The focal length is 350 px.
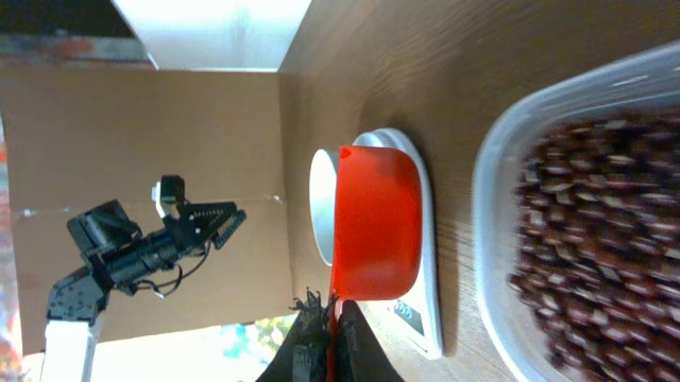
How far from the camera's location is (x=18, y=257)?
0.947 meters

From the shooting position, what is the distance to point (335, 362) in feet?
0.245

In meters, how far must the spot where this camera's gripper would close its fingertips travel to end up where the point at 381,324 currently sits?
0.389

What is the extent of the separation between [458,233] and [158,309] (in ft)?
3.462

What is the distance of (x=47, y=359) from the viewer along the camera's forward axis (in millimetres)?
478

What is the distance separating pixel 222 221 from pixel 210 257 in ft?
2.102

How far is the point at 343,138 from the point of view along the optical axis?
0.544m

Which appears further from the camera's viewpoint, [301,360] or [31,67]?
[31,67]

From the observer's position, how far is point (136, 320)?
1034 millimetres

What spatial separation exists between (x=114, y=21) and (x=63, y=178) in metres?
1.540

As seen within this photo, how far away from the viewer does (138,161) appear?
1.015m

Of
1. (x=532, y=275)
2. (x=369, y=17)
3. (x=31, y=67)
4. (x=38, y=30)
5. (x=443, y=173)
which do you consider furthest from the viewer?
(x=38, y=30)

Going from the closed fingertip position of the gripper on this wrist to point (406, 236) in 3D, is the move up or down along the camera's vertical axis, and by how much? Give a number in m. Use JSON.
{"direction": "up", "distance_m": 0.020}

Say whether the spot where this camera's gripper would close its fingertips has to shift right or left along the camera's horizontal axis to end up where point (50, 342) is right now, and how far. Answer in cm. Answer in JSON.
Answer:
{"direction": "left", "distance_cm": 39.9}

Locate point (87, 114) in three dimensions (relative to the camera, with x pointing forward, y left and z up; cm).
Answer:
(97.1, 70.9, 21.7)

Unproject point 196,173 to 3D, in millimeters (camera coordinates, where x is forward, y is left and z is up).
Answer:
(1060, 435, 52)

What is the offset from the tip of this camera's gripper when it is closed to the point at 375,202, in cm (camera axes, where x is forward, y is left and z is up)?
(1.4, -1.2, 3.1)

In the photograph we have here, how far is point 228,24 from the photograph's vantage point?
2.510ft

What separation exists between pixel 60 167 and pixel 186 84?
1.382 feet

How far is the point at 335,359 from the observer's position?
0.246 ft

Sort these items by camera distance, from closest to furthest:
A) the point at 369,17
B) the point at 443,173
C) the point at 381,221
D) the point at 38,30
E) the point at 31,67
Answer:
1. the point at 381,221
2. the point at 443,173
3. the point at 369,17
4. the point at 31,67
5. the point at 38,30

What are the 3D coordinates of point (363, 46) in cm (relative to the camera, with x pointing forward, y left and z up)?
(44.3, -3.5, 18.6)

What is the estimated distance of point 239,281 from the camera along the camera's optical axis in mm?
1119

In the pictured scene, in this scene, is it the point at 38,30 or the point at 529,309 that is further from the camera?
the point at 38,30

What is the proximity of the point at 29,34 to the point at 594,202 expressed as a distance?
107.27 inches

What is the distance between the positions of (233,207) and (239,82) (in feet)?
2.202

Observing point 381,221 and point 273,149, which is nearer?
point 381,221
